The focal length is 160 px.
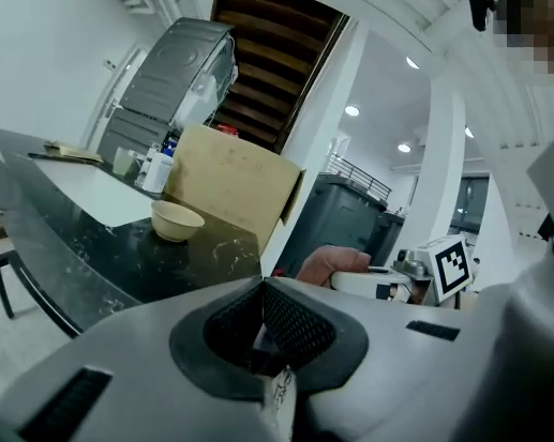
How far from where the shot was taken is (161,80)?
0.631 metres

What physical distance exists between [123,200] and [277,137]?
216.5cm

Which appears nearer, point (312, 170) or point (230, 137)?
point (230, 137)

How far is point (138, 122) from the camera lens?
0.667 m

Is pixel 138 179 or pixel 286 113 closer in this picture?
pixel 138 179

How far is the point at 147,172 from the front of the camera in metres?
0.450

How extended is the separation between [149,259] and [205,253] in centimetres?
12.3

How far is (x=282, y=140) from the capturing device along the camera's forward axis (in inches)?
90.97

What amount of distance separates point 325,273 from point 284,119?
2195mm

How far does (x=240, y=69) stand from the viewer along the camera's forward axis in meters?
1.384

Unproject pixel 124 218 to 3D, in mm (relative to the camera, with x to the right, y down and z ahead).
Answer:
(-525, 7, 427)

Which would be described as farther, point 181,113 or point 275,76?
point 275,76

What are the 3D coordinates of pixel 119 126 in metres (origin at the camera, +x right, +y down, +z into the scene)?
(-0.993, -0.577, 0.642)

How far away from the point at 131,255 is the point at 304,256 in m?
0.989

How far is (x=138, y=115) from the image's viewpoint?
65.5 centimetres

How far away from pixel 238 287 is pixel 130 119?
123.1 centimetres

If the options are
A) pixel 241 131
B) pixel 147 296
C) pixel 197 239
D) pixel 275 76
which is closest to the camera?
pixel 147 296

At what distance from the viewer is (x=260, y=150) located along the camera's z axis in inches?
23.49

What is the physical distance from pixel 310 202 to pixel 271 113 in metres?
1.576

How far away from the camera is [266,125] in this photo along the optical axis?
6.770ft

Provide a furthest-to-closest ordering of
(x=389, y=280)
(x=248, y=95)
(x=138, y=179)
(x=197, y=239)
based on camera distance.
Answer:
(x=248, y=95)
(x=138, y=179)
(x=197, y=239)
(x=389, y=280)

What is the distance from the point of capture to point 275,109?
5.902 feet

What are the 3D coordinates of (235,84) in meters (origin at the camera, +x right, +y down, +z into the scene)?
(-0.505, -1.753, 1.599)
